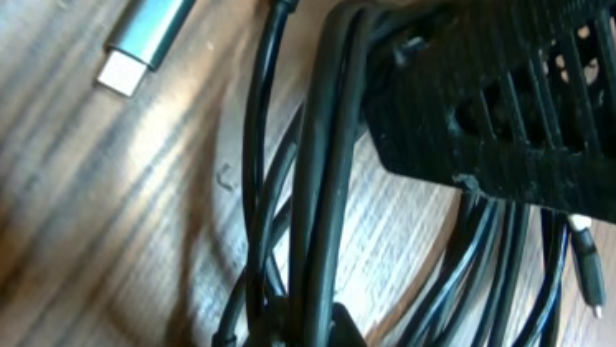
**Question:** Depth-wise, which is further back, the surface at (367, 40) or the surface at (293, 96)?
**Answer:** the surface at (293, 96)

**Question:** Which is nearer to the camera, would you say: the surface at (443, 291) or the surface at (428, 131)?
**Answer:** the surface at (428, 131)

**Question:** Distance of the surface at (598, 278) from the lens?
**Answer:** 21.2 cm

**Question:** what is distance between the surface at (293, 96) and the surface at (598, 278)
**Answer:** 15.4 cm

**Question:** Distance of the surface at (605, 103) from the lens?
**Answer:** 7.6 cm

**Question:** What's the range from the camera to the surface at (398, 63)?
**Answer:** 9.2 cm

